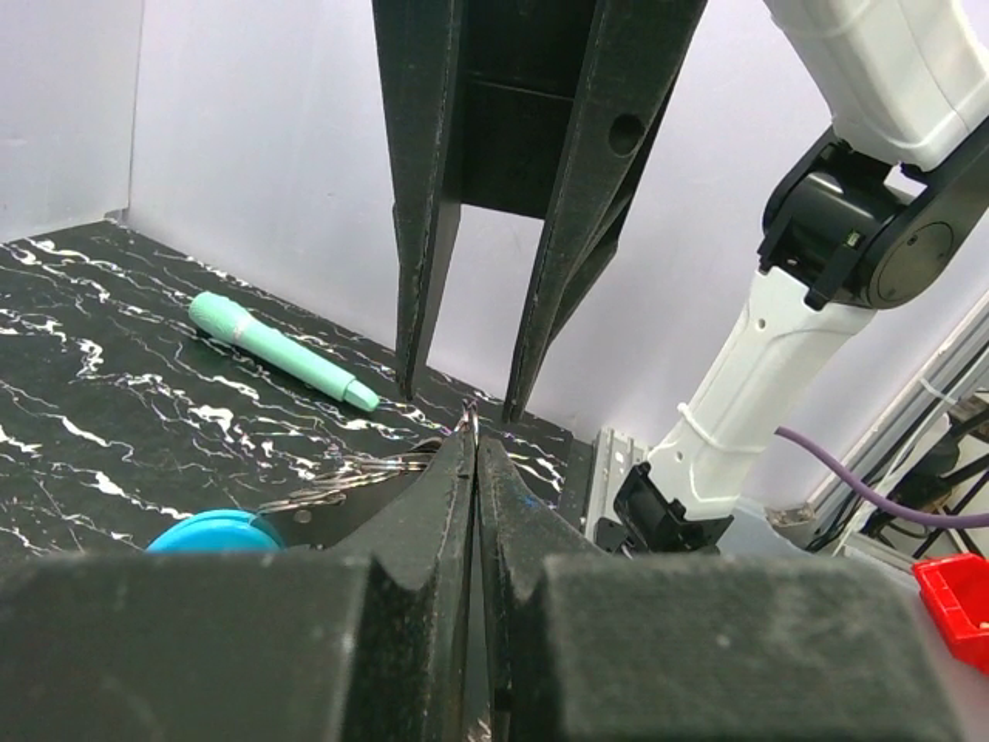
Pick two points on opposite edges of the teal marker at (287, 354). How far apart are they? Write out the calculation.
Actual size ≈ 23.5 cm
Edges: (192, 301), (377, 404)
Apparent size = √((377 - 192)² + (404 - 301)²) = 212 px
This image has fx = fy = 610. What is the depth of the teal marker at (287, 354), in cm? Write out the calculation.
Depth = focal length · actual size / apparent size = 610 · 23.5 / 212 = 67.6 cm
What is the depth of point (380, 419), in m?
0.67
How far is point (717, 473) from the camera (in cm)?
45.4
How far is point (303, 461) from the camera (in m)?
0.57
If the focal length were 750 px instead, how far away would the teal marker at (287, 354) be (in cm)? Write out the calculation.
Depth = focal length · actual size / apparent size = 750 · 23.5 / 212 = 83.1 cm
